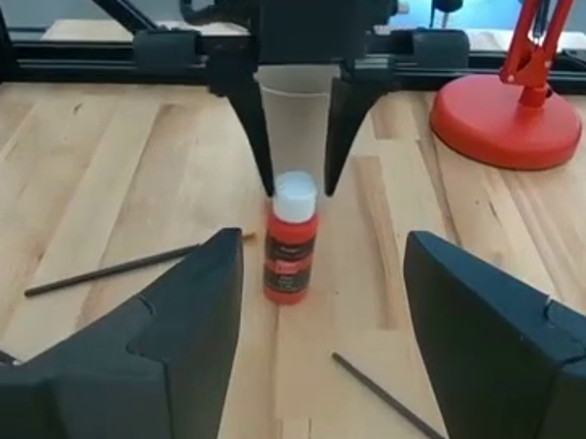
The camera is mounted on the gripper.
Input: So which is further, the red-brown paint bottle at (x=288, y=250) or the spot at (x=241, y=218)?
Output: The spot at (x=241, y=218).
Input: Tell me the distance between the camera and the beige cup at (x=296, y=105). No need to be exact. Spell it out.
Output: Thirty-six centimetres.
Input: Using depth, how far is the beige cup at (x=296, y=105) from the red-brown paint bottle at (x=288, y=250)? No need to be exact. Spell it out.
Output: Ten centimetres.
Input: How far does the camera sit from the spot at (x=546, y=188)? No need to be exact. Spell it out.
Output: Forty-eight centimetres.
Input: Say the depth of the spot at (x=407, y=165). No need to be exact. Spell it out.
Output: Fifty centimetres.
